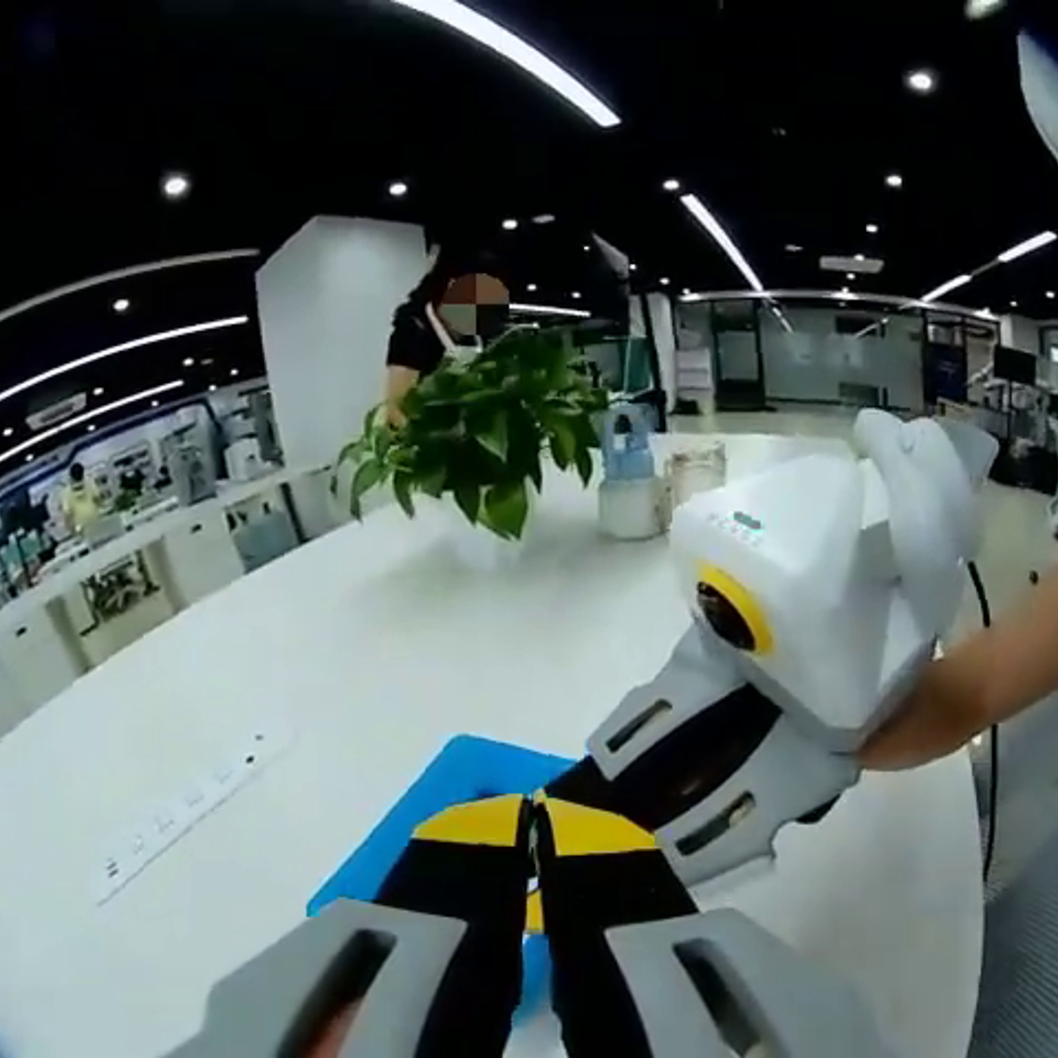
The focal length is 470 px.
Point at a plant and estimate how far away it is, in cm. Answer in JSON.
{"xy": [477, 430], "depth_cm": 53.1}
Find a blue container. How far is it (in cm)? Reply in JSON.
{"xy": [477, 770], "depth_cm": 30.6}
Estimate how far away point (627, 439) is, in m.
0.679
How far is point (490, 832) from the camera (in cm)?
8.8
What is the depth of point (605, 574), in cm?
62.3
